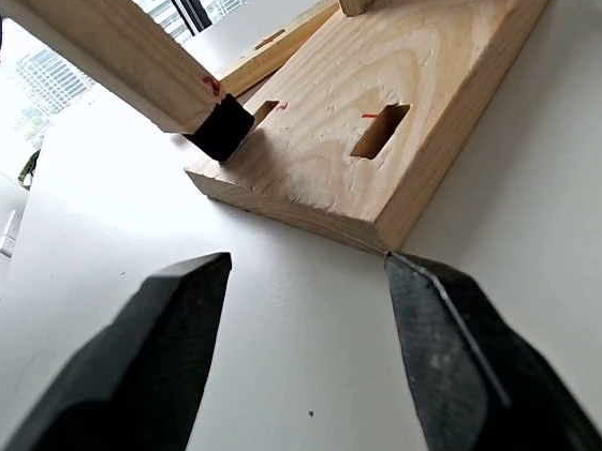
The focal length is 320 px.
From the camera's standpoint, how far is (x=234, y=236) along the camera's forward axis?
18.5 cm

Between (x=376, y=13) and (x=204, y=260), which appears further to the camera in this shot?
(x=376, y=13)

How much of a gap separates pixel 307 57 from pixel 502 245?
178mm

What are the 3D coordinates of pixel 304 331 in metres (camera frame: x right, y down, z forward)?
(0.001, 0.043, 0.129)

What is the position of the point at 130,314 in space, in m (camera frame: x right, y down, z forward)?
(-0.033, 0.017, 0.064)

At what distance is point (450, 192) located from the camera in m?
0.142

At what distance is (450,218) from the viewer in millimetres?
134

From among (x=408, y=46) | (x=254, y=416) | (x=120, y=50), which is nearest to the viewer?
(x=254, y=416)

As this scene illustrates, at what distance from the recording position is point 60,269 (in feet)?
0.787

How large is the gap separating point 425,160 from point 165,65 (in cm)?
12.5

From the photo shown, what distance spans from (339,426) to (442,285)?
6.6cm

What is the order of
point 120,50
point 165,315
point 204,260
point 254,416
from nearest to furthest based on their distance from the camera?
point 165,315, point 204,260, point 254,416, point 120,50

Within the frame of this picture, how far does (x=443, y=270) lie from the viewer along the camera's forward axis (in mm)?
74

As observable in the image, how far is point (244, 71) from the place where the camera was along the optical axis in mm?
292

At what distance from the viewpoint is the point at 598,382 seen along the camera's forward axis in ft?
0.279

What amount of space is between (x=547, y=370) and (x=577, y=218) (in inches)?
3.47

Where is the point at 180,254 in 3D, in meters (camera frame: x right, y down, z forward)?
(-0.071, 0.017, 0.195)

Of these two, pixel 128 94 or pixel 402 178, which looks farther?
pixel 128 94

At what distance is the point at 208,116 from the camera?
0.175 metres

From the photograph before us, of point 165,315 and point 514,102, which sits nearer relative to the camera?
point 165,315

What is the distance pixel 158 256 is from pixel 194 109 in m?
0.091

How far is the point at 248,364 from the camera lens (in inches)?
5.16

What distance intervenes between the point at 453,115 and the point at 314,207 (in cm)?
7.2
